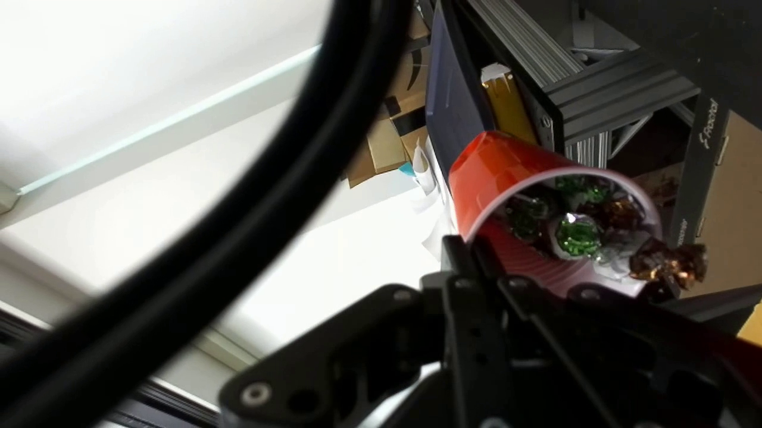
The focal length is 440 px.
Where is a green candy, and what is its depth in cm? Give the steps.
Location: (578, 232)
Endpoints: (578, 214), (578, 256)
Span in the image = 256 − 214 = 42 px
Real span ≈ 1.7 cm
Depth = focal length × real span / span in the image = 440 × 1.7 / 42 = 17.8 cm
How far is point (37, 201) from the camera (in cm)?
171.3
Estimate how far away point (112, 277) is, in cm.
196.6
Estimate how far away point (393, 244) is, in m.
2.051
